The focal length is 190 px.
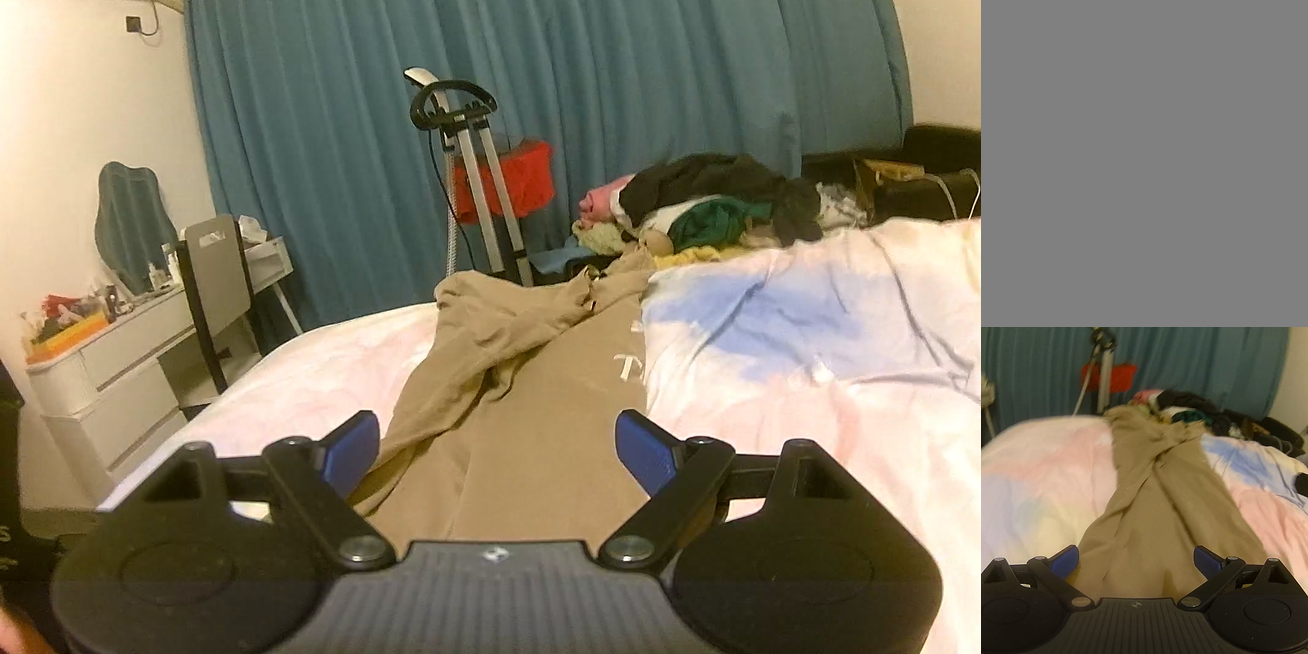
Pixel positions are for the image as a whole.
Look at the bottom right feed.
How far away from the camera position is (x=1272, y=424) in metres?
1.47

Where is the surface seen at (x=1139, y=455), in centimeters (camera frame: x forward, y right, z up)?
(34.6, -0.8, 6.7)

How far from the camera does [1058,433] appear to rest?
0.40m

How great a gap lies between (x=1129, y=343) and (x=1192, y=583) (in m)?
1.59

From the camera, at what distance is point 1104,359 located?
0.81 meters

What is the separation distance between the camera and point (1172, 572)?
19.2 cm

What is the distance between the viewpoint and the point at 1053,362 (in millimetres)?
1118

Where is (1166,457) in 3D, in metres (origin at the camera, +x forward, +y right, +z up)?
(0.366, 0.044, 0.065)

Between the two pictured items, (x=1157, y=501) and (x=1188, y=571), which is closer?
(x=1188, y=571)

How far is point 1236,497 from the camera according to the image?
0.34 metres

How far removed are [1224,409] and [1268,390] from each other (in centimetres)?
62.1

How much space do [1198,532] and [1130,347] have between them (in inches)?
59.63

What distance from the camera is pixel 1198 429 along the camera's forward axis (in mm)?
499

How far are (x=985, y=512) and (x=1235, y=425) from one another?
1.78 m

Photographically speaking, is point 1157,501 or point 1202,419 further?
point 1202,419

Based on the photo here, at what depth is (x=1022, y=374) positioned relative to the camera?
1.09m
